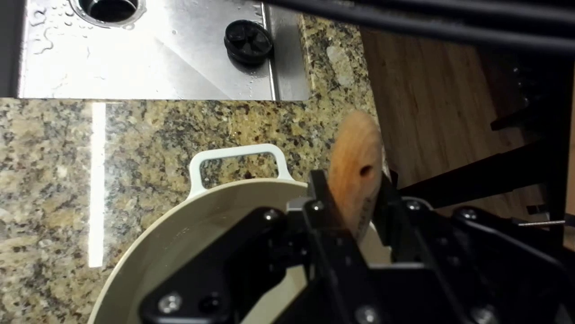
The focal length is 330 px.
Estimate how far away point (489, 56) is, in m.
1.816
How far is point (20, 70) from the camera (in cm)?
48.2
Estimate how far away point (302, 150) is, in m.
0.404
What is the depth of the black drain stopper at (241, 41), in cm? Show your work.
Physical size ≈ 8.6 cm
Opposite edges: (224, 39), (272, 46)
Size in pixels = √((272 - 224)² + (46 - 39)²) = 49 px
Distance from the camera = focal length · physical size / size in pixels = 330 · 8.6 / 49 = 57.9 cm
